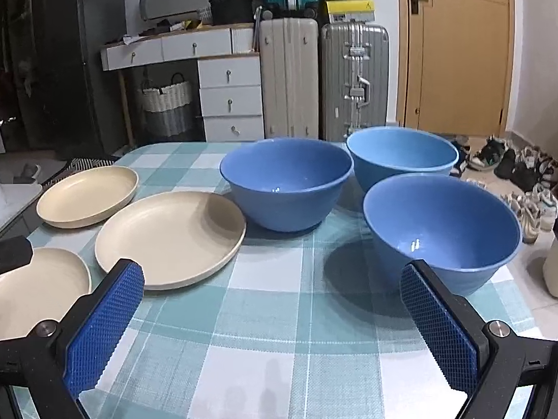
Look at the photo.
How far is the large blue bowl at (264,169) from the light blue bowl at (383,152) in mm?
The distance is about 196 mm.
The large blue bowl at (264,169) — depth in mm?
About 453 mm from the camera.
width of the large blue bowl at (264,169) in mm?
It measures about 123 mm.
Estimate depth: the light blue bowl at (383,152). Measure in mm.
Maybe 483 mm.
